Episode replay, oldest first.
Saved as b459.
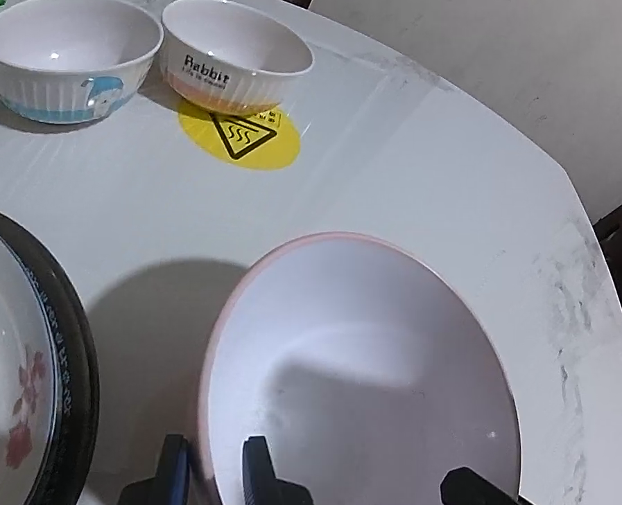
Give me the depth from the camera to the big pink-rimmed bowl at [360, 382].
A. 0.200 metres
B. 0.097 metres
A
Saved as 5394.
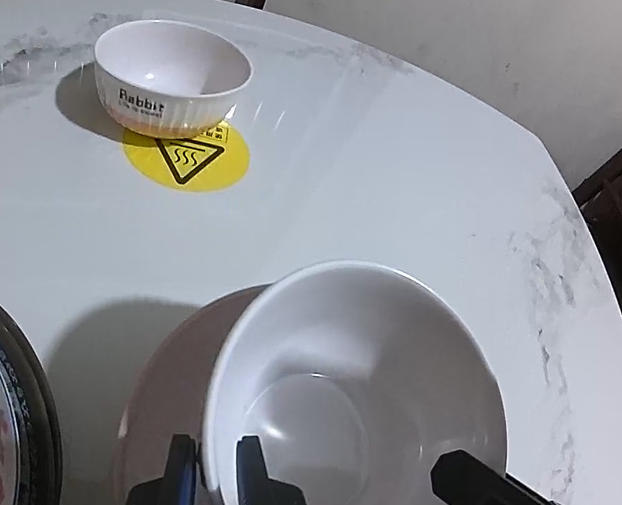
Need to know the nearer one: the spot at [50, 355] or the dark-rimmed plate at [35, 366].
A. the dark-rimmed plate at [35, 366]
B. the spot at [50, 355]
A
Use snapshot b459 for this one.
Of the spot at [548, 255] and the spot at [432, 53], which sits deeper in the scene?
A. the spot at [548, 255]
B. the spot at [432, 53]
B
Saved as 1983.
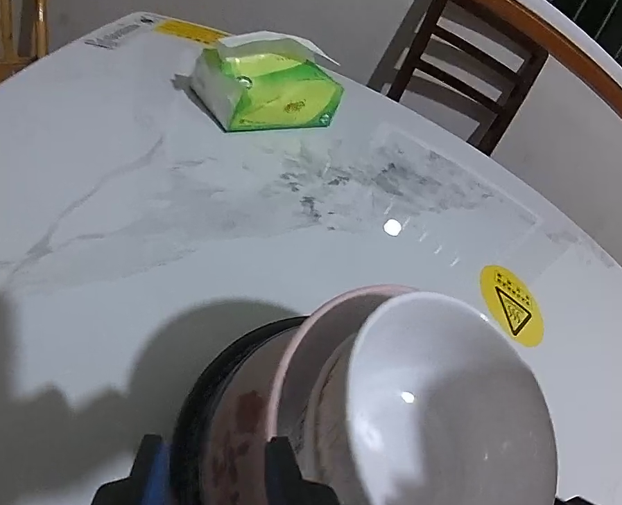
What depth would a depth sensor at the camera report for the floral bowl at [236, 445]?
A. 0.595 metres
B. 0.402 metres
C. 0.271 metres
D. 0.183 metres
D
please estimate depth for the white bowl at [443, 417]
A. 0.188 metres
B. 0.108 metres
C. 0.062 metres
A
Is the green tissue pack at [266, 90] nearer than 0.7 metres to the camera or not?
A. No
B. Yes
B
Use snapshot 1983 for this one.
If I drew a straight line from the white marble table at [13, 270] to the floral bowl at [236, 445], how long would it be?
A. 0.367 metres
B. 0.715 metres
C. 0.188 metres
C
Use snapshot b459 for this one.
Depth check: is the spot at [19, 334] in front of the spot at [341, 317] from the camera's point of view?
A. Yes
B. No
A
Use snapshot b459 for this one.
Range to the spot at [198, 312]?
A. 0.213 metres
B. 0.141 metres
A
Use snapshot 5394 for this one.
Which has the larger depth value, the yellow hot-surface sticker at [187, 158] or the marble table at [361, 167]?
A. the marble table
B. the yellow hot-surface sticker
A
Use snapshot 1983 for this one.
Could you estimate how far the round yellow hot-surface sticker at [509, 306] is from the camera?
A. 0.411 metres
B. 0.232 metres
A
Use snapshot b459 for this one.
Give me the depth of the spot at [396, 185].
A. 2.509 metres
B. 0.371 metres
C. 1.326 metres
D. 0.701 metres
B
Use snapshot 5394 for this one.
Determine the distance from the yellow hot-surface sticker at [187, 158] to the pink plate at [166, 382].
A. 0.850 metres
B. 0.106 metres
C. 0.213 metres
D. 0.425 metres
C
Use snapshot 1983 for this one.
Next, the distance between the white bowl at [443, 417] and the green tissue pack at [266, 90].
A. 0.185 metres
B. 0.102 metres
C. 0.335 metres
C
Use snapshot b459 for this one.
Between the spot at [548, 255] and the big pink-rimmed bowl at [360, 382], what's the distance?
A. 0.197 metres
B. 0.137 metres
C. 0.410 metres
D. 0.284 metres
C
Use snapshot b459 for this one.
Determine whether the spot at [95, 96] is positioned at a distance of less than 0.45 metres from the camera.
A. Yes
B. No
A
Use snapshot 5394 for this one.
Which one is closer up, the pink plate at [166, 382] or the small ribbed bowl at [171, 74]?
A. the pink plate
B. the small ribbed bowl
A
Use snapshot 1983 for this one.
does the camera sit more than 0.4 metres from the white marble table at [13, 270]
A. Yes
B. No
B
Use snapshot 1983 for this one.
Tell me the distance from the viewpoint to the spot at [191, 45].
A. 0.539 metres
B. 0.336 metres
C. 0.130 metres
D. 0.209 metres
A
